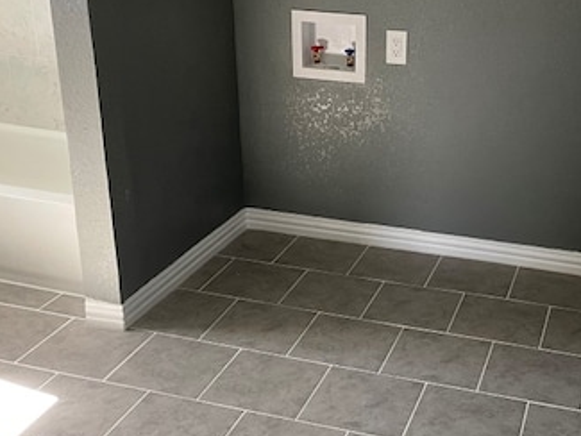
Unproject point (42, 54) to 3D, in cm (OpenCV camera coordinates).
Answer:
(-97, -64, 352)

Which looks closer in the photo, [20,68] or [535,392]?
[535,392]

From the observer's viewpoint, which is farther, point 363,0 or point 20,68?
point 20,68

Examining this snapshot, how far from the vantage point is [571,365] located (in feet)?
8.10

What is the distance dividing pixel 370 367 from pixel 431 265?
721 mm

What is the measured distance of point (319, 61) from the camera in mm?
3126

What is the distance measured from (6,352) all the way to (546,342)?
1.62 metres

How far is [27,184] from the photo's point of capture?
3687mm

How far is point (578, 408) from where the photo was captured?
2272 millimetres

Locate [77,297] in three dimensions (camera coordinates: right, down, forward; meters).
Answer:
(-0.70, 0.26, 2.96)

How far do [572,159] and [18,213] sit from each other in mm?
1861

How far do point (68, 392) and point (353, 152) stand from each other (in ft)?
4.35

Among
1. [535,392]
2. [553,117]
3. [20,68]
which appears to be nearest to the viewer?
[535,392]

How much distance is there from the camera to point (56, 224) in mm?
2908

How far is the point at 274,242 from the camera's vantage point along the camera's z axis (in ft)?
11.0

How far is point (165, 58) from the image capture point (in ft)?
9.12

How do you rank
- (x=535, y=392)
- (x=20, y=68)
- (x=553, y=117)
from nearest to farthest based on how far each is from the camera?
(x=535, y=392), (x=553, y=117), (x=20, y=68)

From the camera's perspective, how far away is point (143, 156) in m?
2.74

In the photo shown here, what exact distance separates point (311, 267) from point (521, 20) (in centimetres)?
113

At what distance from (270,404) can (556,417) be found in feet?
2.52

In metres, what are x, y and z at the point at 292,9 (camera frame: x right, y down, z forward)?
(0.01, -0.74, 3.07)

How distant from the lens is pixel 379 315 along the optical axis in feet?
9.15
